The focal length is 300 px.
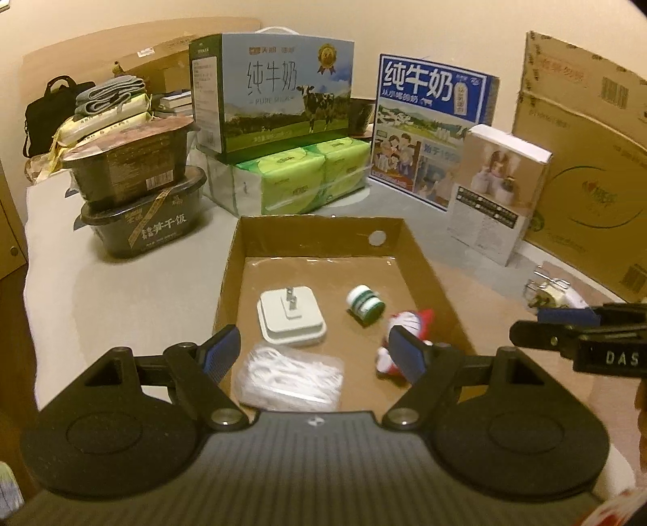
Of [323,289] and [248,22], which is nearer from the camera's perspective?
[323,289]

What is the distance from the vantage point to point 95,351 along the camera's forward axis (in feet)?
0.848

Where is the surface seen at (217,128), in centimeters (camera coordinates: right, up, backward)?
(-14.3, 18.7, -39.7)

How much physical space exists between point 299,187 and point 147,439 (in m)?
0.429

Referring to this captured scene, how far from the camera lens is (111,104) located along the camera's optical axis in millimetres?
713

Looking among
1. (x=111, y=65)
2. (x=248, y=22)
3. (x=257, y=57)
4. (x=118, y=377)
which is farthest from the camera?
(x=248, y=22)

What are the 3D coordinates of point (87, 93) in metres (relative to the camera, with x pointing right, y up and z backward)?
(-0.755, 0.538, -0.671)

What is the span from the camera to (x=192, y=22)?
1.076 meters

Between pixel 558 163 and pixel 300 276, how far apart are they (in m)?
0.480

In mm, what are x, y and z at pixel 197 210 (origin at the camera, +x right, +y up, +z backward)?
(-187, 73, -450)

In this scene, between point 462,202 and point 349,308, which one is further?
point 462,202

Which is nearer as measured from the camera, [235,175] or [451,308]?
[451,308]

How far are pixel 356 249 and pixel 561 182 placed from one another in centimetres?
39.8

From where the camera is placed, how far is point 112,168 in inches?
12.12

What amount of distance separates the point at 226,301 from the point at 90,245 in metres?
0.331

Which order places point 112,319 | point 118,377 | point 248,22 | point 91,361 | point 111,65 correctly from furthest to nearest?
point 248,22 → point 111,65 → point 112,319 → point 91,361 → point 118,377

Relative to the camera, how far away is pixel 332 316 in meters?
0.326

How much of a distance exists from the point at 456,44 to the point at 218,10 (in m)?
1.211

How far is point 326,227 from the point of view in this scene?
38.1 cm

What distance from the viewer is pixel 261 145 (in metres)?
0.445

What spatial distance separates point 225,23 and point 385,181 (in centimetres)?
138.7

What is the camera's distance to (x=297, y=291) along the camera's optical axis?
31.2cm

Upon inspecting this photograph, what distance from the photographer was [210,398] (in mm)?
66
